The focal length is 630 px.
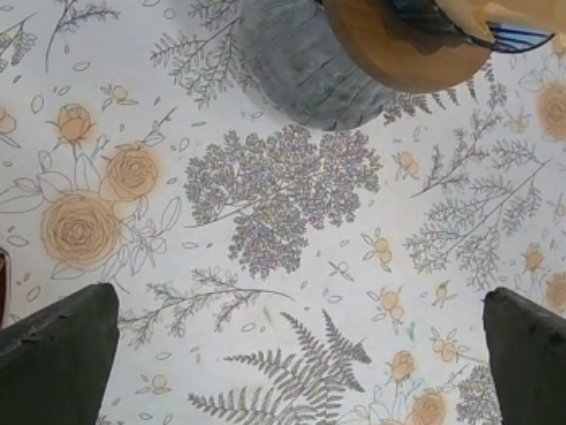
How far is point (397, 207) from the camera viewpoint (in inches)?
16.47

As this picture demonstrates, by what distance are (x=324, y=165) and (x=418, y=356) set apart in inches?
5.64

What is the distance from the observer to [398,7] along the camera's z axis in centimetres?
28.6

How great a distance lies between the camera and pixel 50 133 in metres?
0.330

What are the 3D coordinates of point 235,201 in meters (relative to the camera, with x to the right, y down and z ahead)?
(-0.028, -0.007, 0.371)

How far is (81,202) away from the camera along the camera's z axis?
0.334 metres

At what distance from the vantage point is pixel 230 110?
0.372 metres

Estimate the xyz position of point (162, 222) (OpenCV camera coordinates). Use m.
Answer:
(-0.066, 0.005, 0.352)

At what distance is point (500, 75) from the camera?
1.521 ft

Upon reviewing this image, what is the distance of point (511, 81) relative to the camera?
1.535 feet

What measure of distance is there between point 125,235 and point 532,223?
0.301 meters

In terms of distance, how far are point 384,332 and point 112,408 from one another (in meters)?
0.175

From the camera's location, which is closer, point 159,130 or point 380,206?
point 159,130

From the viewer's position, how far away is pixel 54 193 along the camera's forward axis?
12.96 inches

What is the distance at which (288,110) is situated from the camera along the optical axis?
37.0 centimetres

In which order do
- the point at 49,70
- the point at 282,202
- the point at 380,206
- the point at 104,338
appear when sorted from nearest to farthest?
the point at 104,338
the point at 49,70
the point at 282,202
the point at 380,206

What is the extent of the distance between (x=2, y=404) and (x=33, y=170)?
251 millimetres

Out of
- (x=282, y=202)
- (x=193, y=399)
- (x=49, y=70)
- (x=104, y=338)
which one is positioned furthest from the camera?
(x=282, y=202)

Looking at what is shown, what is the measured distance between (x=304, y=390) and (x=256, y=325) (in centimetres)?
5.2

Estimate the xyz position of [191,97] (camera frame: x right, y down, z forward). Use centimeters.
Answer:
(-5.2, -6.5, 36.3)

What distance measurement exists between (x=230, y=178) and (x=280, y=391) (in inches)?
5.14

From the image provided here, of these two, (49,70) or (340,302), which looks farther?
(340,302)

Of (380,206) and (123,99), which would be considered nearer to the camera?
(123,99)
